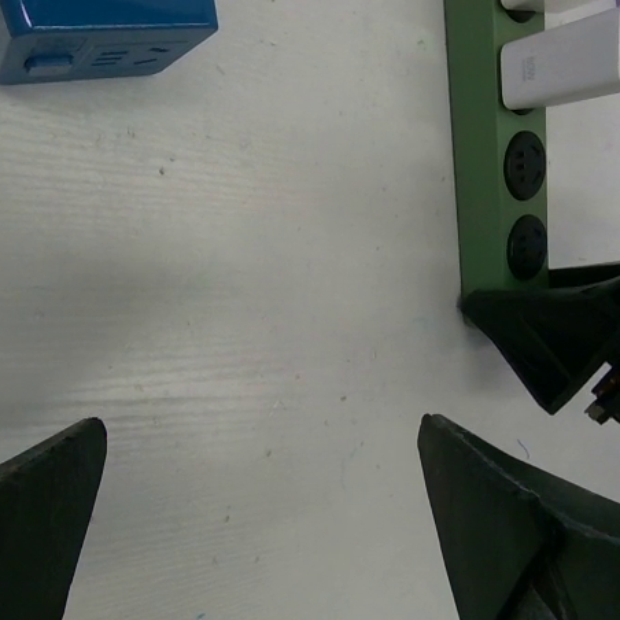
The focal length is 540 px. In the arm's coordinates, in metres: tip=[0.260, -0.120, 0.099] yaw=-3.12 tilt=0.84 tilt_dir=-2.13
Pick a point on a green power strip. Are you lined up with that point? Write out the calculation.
Green power strip: at (480, 26)
Spot straight below the gripper: (156, 360)
Error right in the image ~ 0.163 m
Error up in the image ~ 0.157 m
Image right, in the arm's axes = (cos(yaw), sin(yaw)) = (cos(-3.12), sin(-3.12)) = (-1.000, -0.022)
Image up, in the arm's axes = (-sin(yaw), cos(yaw)) = (0.022, -1.000)
Move = error right * image right + error up * image up = 0.163 * (-1.000, -0.022) + 0.157 * (0.022, -1.000) = (-0.160, -0.161) m
Target = tip + move = (0.260, -0.120) + (-0.160, -0.161) = (0.100, -0.281) m
Distance to move = sqrt((-0.160)**2 + (-0.161)**2) = 0.227 m
Lined up (within 0.02 m)? 0.227 >= 0.02, so no
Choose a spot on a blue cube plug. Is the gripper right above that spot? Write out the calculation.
Blue cube plug: at (34, 40)
Spot straight below the gripper: (156, 360)
Error right in the image ~ -0.047 m
Error up in the image ~ 0.101 m
Image right, in the arm's axes = (cos(yaw), sin(yaw)) = (cos(-3.12), sin(-3.12)) = (-1.000, -0.022)
Image up, in the arm's axes = (-sin(yaw), cos(yaw)) = (0.022, -1.000)
Move = error right * image right + error up * image up = -0.047 * (-1.000, -0.022) + 0.101 * (0.022, -1.000) = (0.049, -0.100) m
Target = tip + move = (0.260, -0.120) + (0.049, -0.100) = (0.309, -0.220) m
Distance to move = sqrt(0.049**2 + (-0.100)**2) = 0.111 m
Lined up (within 0.02 m)? 0.111 >= 0.02, so no
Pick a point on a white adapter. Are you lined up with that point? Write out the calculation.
White adapter: at (615, 51)
Spot straight below the gripper: (156, 360)
Error right in the image ~ 0.170 m
Error up in the image ~ 0.128 m
Image right, in the arm's axes = (cos(yaw), sin(yaw)) = (cos(-3.12), sin(-3.12)) = (-1.000, -0.022)
Image up, in the arm's axes = (-sin(yaw), cos(yaw)) = (0.022, -1.000)
Move = error right * image right + error up * image up = 0.170 * (-1.000, -0.022) + 0.128 * (0.022, -1.000) = (-0.167, -0.132) m
Target = tip + move = (0.260, -0.120) + (-0.167, -0.132) = (0.093, -0.252) m
Distance to move = sqrt((-0.167)**2 + (-0.132)**2) = 0.213 m
Lined up (within 0.02 m)? 0.213 >= 0.02, so no
